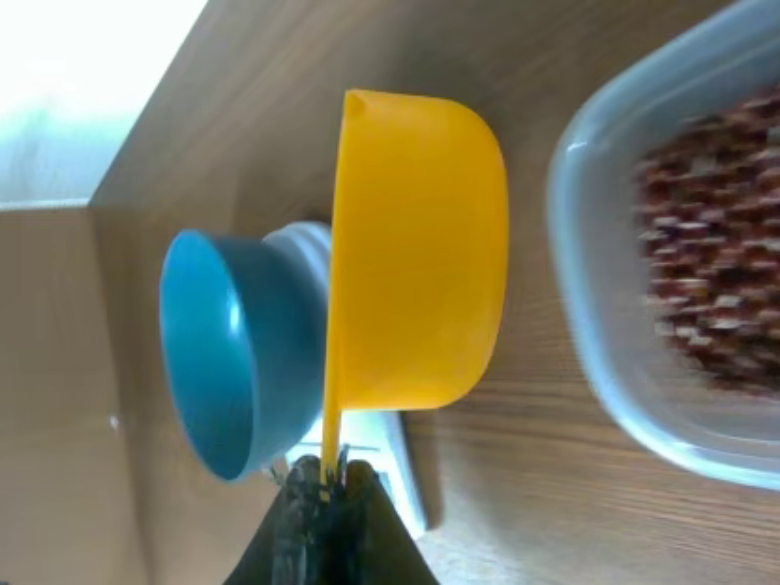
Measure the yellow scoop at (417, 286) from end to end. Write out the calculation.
Real size ~ 5.8 cm
Opposite edges: (412, 407), (426, 98)
Size in pixels = sqrt((426 - 412)**2 + (407 - 98)**2) = 309 px
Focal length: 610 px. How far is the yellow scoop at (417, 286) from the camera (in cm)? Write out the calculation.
Depth = focal length * real size / size in pixels = 610 * 5.8 / 309 = 11.4 cm
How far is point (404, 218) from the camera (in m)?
0.104
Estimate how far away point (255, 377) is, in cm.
33.8
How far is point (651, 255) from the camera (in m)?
0.197
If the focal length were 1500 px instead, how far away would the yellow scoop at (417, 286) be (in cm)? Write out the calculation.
Depth = focal length * real size / size in pixels = 1500 * 5.8 / 309 = 28.2 cm
